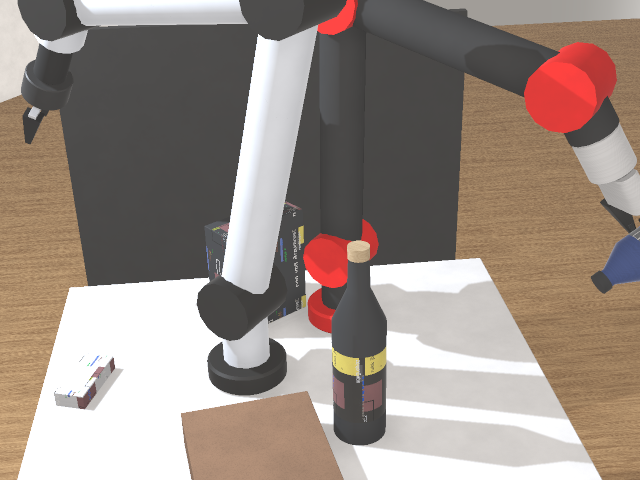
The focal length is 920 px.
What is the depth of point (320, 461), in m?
1.19
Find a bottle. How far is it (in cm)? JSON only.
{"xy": [359, 355], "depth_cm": 123.3}
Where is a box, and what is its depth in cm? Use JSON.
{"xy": [84, 381], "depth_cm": 141.5}
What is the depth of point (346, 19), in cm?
130.5
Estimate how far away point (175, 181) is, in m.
1.90
